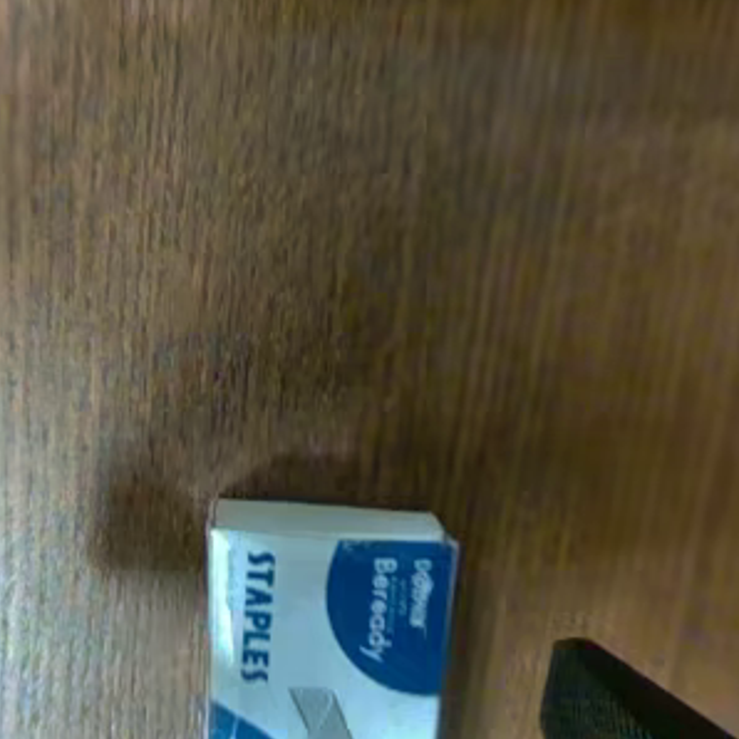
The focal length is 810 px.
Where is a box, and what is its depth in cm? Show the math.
Position in the image: (331, 576)
Edge pixels: (210, 663), (443, 670)
Apparent size = √((443 - 210)² + (670 - 663)²) = 233 px
True size ≈ 3.0 cm
Distance = focal length × true size / apparent size = 810 × 3.0 / 233 = 10.4 cm
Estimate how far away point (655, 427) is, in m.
0.112
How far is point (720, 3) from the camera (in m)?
0.103
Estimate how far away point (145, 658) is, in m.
0.118
